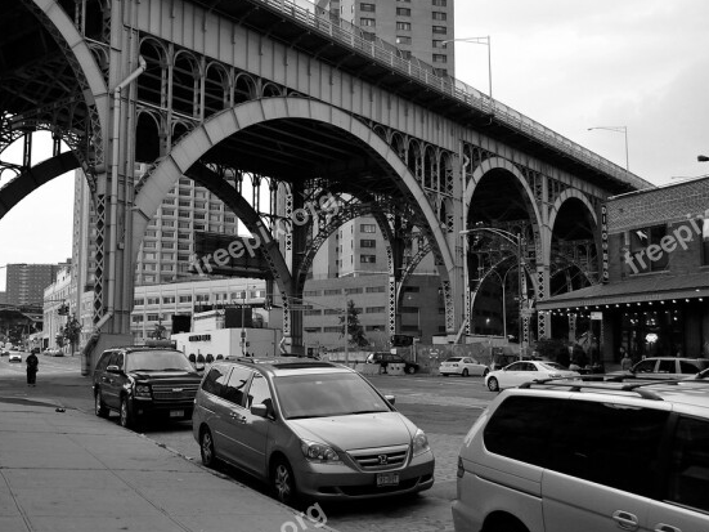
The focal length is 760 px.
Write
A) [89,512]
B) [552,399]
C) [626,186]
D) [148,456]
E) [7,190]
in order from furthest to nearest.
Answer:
[626,186], [7,190], [148,456], [89,512], [552,399]

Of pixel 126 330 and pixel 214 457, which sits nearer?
pixel 214 457

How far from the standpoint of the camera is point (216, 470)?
11.2 m

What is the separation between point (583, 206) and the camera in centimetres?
6979

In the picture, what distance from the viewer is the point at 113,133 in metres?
27.9

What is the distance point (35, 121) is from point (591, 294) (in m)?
26.4

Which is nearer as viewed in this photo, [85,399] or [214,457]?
[214,457]

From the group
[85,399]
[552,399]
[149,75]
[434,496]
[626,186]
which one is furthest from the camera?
[626,186]

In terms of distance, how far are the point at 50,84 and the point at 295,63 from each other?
11.4 m

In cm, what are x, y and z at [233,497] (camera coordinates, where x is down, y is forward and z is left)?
(276, 892, 144)

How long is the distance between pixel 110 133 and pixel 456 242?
84.3 ft

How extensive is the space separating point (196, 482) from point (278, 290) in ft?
143

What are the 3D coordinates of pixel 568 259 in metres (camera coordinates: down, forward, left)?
(-0.61, 75.14, -20.48)

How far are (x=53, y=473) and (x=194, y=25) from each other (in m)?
25.6

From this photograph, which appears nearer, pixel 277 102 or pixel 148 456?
pixel 148 456

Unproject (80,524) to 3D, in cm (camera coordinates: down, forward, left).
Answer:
(252, 715, 267)

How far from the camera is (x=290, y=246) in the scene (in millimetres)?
53948

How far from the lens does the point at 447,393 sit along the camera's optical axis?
3156 cm

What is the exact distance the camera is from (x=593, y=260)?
263ft

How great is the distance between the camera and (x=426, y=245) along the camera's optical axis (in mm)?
55784

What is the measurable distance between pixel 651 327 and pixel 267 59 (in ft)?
66.5

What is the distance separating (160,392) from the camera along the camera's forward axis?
1641 cm

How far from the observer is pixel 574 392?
588cm
